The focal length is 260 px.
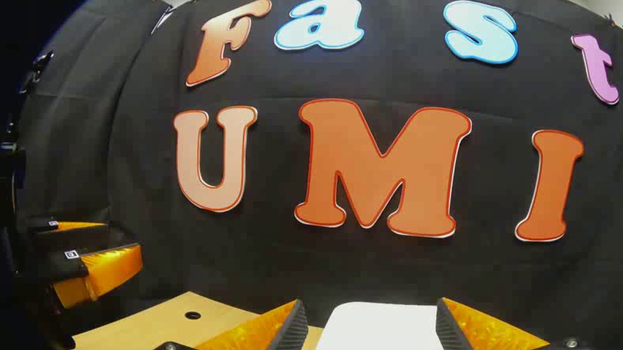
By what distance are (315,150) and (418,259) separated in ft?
1.13

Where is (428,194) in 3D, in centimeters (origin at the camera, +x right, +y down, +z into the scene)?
(22.8, 4.2, 45.9)

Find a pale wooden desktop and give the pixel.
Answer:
(137, 339)

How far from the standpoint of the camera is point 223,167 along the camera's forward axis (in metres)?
0.60

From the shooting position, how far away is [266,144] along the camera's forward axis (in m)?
0.56

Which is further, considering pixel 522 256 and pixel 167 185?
pixel 167 185

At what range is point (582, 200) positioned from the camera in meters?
0.33

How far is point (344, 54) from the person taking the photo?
20.58 inches

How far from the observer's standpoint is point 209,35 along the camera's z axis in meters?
0.66

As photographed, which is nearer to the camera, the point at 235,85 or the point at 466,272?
the point at 466,272

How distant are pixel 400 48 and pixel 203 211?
0.66 m

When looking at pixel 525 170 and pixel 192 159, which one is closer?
pixel 525 170

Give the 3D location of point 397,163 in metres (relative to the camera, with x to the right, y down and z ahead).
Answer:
(0.166, -0.026, 0.473)

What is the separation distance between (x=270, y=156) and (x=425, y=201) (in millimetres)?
348

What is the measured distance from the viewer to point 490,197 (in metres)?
0.42

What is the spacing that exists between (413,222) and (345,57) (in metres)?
0.44

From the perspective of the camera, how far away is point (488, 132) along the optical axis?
0.42 metres

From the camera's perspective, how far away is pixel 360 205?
0.50 meters
